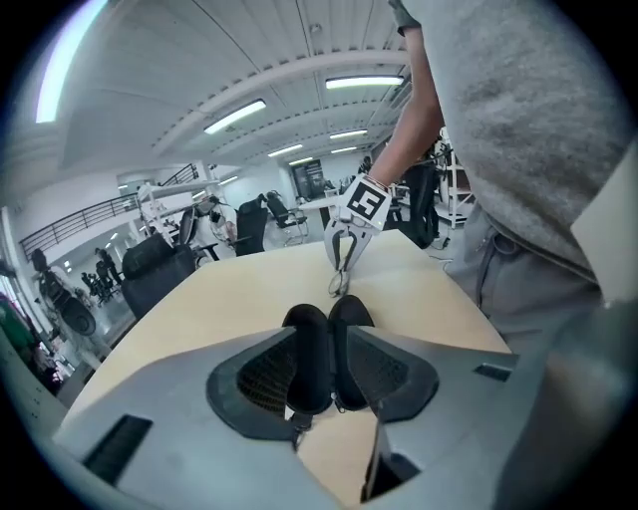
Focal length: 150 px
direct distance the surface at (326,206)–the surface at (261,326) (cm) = 206.7
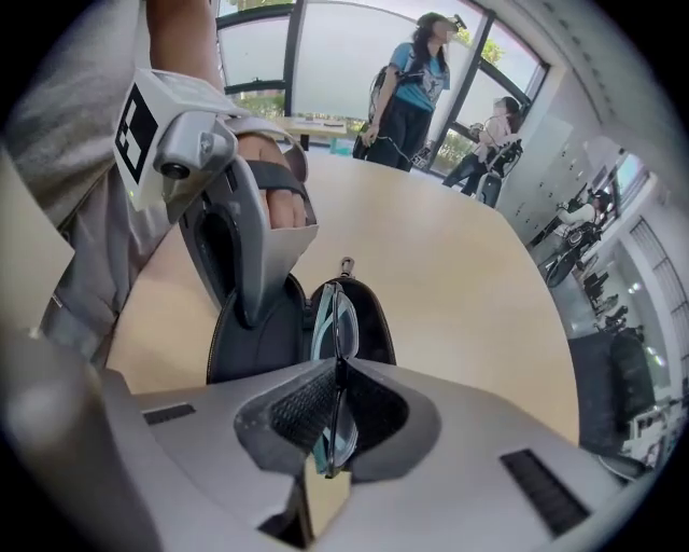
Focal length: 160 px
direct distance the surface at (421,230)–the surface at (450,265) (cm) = 9.5
